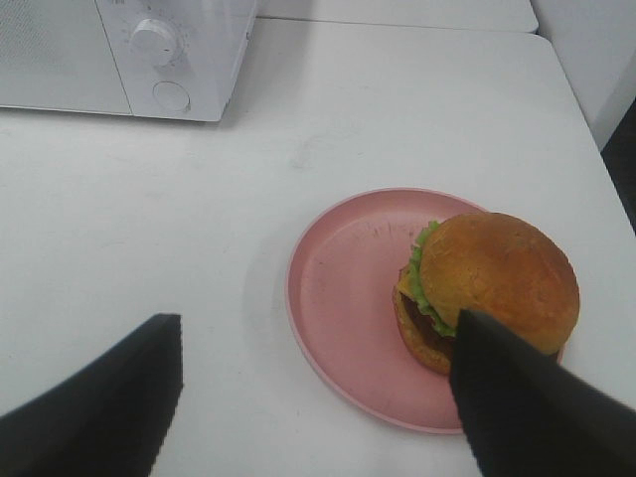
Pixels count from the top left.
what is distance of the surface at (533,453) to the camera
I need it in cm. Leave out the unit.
8.3
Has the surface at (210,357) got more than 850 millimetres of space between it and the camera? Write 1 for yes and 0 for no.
0
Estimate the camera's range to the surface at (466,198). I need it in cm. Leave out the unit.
48.3
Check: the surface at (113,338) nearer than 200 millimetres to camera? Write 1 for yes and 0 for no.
0
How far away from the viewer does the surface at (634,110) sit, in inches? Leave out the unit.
21.8
